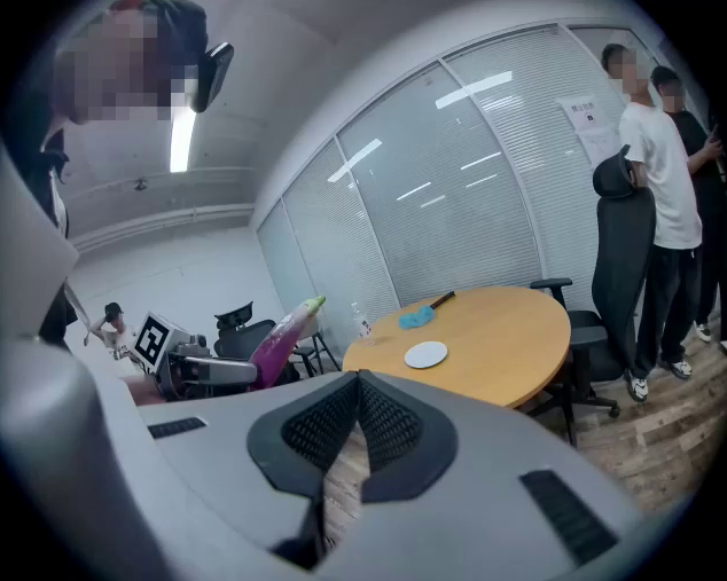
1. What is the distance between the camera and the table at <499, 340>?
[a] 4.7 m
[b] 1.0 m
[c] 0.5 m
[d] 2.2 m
c
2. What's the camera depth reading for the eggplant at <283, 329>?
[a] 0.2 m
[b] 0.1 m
a
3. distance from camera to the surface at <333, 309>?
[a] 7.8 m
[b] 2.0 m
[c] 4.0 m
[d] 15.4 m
b
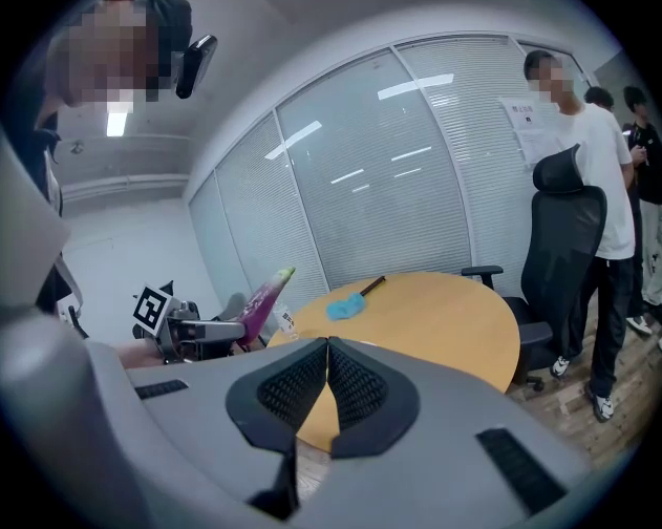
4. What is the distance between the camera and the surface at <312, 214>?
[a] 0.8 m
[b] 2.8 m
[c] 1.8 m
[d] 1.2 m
d
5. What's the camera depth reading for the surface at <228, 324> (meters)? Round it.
0.2 m
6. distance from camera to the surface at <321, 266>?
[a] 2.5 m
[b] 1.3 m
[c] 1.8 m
b
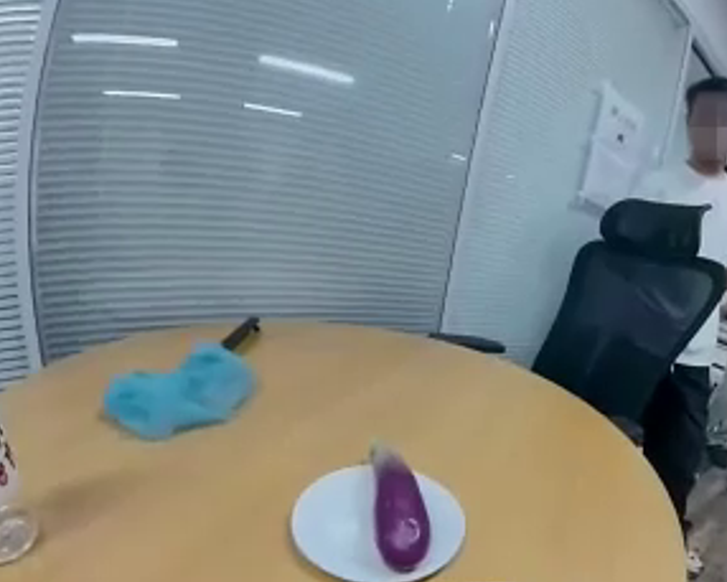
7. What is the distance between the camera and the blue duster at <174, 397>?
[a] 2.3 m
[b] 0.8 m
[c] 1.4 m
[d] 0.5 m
d
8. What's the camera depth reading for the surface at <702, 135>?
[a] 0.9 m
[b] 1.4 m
a
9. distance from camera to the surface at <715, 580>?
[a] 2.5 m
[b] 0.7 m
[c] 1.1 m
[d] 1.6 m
b
